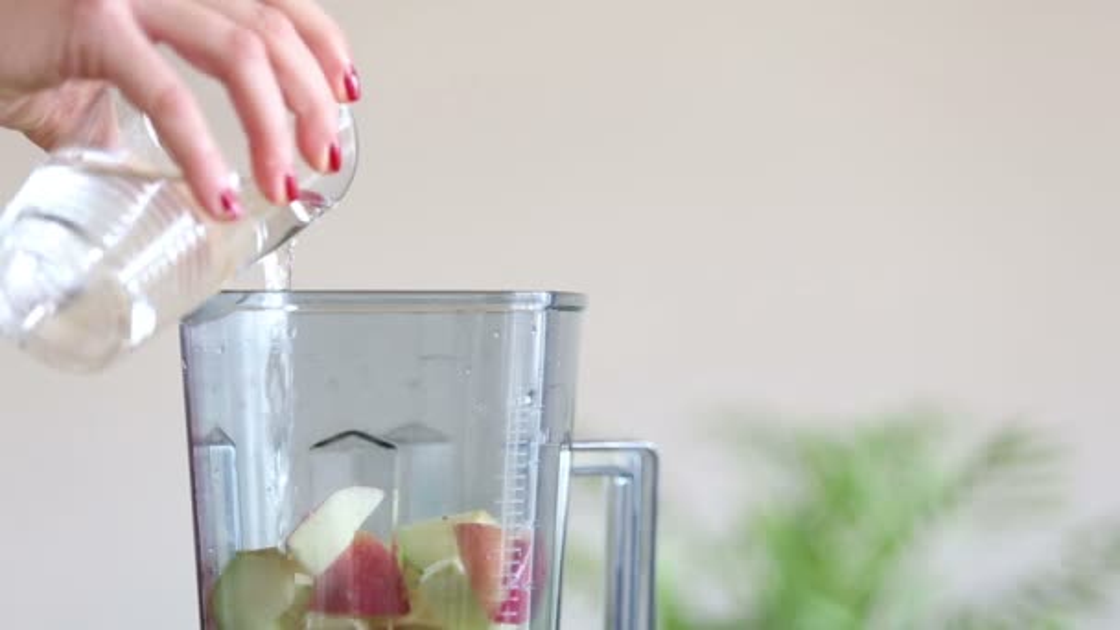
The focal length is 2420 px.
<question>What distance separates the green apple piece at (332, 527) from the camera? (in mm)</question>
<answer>869 mm.</answer>
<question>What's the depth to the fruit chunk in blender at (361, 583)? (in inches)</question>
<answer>33.8 in.</answer>
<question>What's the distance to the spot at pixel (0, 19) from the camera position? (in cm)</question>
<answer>78.2 cm.</answer>
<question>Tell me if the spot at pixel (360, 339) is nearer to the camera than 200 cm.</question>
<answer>Yes.</answer>
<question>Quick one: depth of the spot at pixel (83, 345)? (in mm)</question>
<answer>757 mm.</answer>
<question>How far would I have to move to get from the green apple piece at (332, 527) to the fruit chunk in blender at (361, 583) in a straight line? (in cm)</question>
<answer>2.4 cm.</answer>
